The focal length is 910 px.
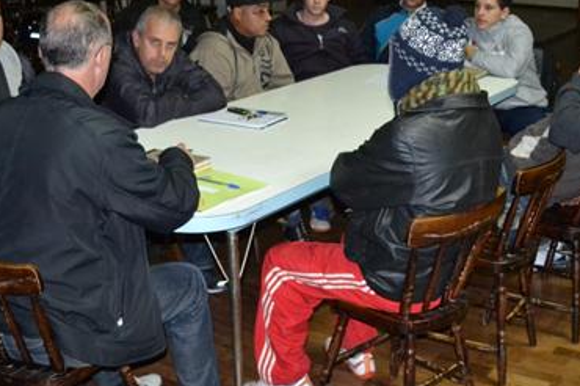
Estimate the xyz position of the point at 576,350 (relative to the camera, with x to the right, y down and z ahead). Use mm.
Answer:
(1037, 571, 3287)

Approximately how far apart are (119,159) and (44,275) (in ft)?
1.11

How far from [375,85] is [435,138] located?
5.85 feet

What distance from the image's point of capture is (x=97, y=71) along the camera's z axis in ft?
7.57

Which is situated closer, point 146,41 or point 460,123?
point 460,123

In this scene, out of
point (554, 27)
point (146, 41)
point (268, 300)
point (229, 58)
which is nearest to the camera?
point (268, 300)

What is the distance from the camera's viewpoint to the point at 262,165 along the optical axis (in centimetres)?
280

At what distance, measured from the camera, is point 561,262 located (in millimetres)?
4007

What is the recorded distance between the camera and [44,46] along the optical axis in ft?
7.41

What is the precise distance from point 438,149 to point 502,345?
3.17 ft

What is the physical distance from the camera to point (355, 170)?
2486mm

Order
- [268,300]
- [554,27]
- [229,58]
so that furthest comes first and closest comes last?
1. [554,27]
2. [229,58]
3. [268,300]

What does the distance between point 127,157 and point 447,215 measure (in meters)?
0.84

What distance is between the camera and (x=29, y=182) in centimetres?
216

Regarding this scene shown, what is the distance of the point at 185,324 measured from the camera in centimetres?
263

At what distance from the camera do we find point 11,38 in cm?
710

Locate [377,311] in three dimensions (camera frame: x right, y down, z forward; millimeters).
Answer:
(251, 341, 2639)

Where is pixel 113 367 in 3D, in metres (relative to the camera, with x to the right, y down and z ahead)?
(-0.45, 0.45, 2.38)

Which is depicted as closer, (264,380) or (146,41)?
(264,380)

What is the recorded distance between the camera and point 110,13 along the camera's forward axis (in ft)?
27.0

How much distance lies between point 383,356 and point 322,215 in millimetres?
1360

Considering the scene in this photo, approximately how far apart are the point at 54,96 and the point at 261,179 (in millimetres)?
689

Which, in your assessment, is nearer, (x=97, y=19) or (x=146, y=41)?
(x=97, y=19)
